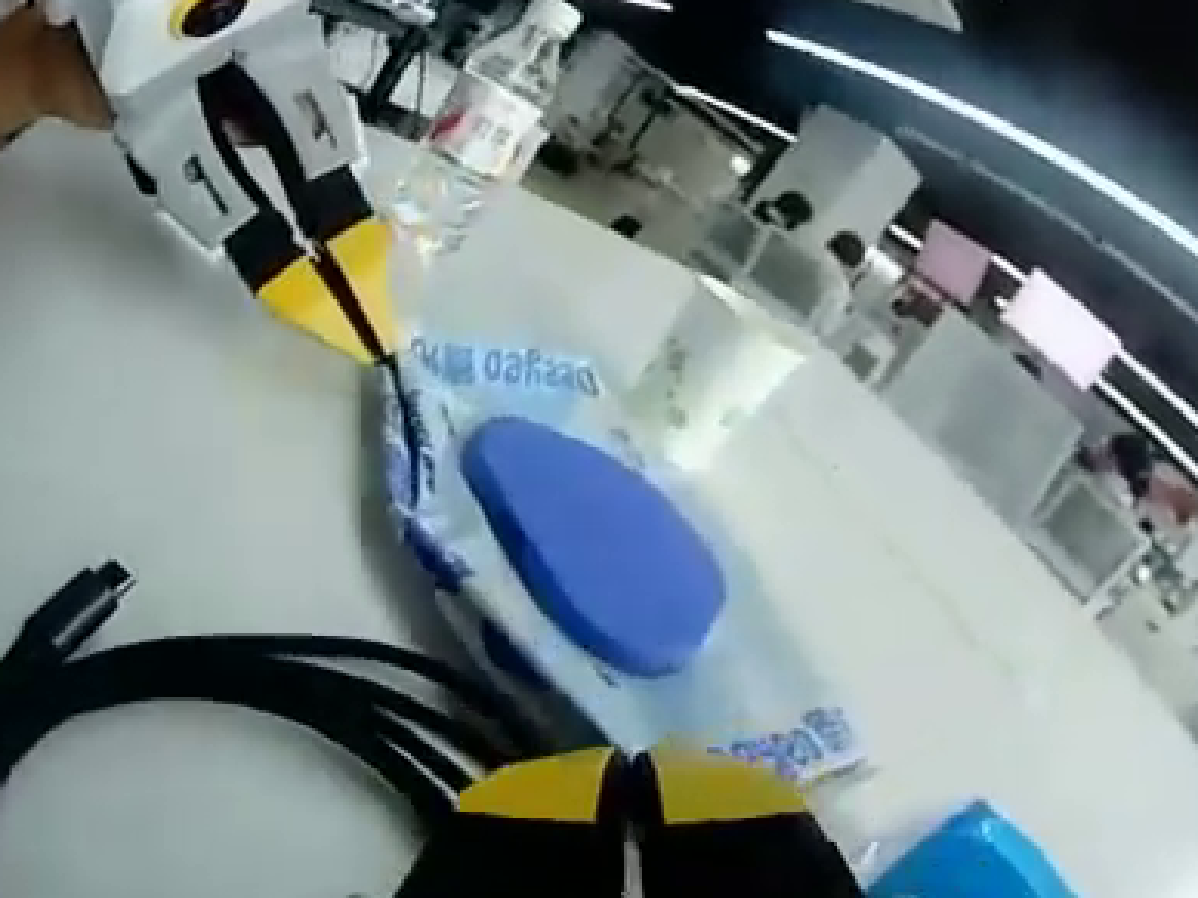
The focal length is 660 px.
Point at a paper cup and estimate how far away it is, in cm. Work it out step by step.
Pixel: (720, 362)
Endpoints: (658, 350), (755, 410)
Span in the image = √((755 − 658)² + (410 − 350)²) = 114 px
Actual span ≈ 5.7 cm
Depth = focal length × actual span / span in the image = 660 × 5.7 / 114 = 33.0 cm
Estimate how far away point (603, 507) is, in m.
0.214
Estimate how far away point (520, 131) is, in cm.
35.0
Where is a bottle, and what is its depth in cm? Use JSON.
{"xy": [486, 131], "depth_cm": 33.8}
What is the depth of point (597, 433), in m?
0.264
